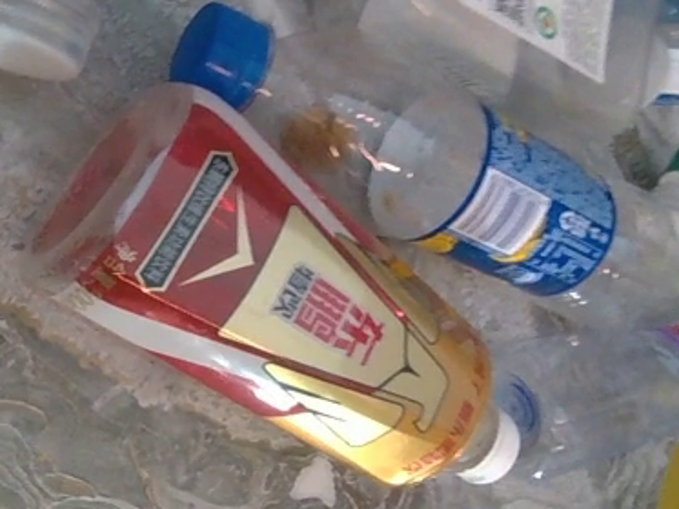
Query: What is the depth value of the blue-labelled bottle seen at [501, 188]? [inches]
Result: Close to 9.4 inches.
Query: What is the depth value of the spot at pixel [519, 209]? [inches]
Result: Close to 9.7 inches.
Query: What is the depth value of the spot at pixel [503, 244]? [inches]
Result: Close to 10.0 inches.
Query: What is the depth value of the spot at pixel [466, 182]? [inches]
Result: Close to 9.2 inches.
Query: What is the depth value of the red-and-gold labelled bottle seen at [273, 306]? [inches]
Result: Close to 7.2 inches.
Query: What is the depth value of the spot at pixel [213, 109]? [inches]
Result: Close to 6.9 inches.
